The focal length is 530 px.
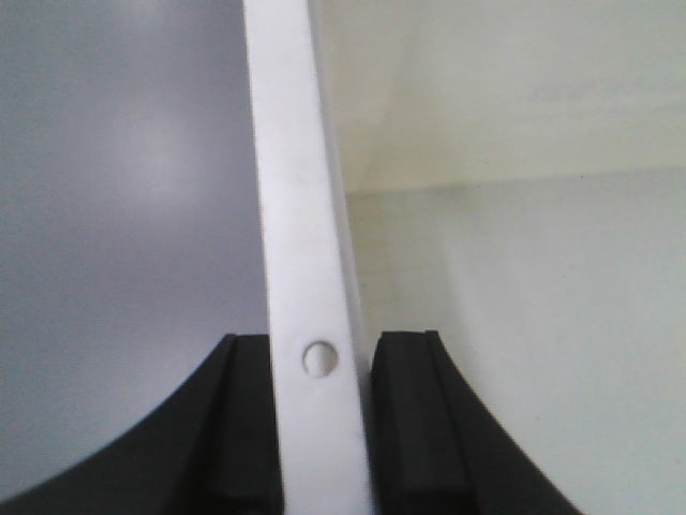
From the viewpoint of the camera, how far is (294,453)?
0.081 meters

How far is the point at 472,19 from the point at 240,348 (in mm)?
166

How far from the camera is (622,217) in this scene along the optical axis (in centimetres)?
35.1

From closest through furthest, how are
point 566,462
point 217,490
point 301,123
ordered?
point 217,490 → point 301,123 → point 566,462

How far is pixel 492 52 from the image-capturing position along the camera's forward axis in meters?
0.217

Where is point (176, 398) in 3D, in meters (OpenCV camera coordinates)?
(-0.025, 0.027, 0.087)

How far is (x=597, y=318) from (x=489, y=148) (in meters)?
0.123

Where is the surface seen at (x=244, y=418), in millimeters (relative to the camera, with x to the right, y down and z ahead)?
(-14, 30, 87)

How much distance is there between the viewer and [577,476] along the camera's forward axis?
0.286 m

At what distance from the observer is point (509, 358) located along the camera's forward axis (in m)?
0.306

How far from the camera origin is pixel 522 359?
0.305 meters

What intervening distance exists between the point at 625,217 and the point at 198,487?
35.3cm

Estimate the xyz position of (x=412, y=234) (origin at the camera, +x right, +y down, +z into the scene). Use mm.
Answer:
(54, 0, 349)

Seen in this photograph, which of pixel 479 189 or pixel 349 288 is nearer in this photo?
pixel 349 288

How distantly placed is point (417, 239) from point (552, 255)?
0.085 metres

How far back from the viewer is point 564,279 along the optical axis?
1.080 feet

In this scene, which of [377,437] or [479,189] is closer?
[377,437]

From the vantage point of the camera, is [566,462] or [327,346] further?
[566,462]

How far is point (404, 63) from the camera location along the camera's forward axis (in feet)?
0.698

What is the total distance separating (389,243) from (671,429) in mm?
194

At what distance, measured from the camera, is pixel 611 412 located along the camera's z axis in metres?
0.301

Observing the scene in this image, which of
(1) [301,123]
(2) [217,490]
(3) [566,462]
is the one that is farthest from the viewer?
(3) [566,462]

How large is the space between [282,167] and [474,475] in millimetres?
64
